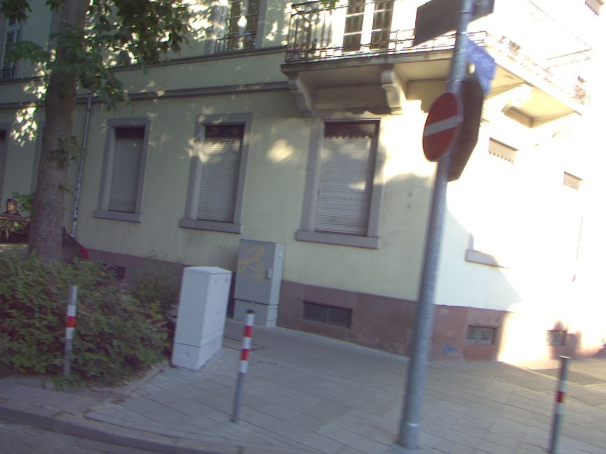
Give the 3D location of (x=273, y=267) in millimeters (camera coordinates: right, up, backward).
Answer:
(-525, -685, -8872)

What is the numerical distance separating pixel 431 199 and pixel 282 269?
2825mm

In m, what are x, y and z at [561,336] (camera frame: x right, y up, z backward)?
(5.37, -2.22, -10.91)

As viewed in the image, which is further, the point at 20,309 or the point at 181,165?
the point at 181,165

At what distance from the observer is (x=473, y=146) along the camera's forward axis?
4.31 m

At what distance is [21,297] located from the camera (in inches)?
190

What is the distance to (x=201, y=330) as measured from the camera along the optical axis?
18.6ft

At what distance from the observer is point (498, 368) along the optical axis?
339 inches

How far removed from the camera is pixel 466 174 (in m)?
4.42

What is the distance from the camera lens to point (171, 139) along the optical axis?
1078 cm

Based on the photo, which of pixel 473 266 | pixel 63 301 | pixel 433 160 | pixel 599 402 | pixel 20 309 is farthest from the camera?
pixel 473 266

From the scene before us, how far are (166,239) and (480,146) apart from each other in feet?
25.5

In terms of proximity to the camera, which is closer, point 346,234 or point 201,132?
point 346,234

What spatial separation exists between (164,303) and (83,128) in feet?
24.9

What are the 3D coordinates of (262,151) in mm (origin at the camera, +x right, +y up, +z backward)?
(-766, 1357, -9643)

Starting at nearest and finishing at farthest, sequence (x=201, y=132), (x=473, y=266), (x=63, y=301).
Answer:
(x=63, y=301) → (x=473, y=266) → (x=201, y=132)

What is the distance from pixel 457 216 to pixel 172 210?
5664mm

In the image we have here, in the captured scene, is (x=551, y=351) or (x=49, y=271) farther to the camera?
(x=551, y=351)

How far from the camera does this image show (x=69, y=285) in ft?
17.5

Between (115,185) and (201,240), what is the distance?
2988mm

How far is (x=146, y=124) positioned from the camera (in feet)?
36.7

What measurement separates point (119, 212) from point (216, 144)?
3019mm

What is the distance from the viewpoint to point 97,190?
38.6 ft
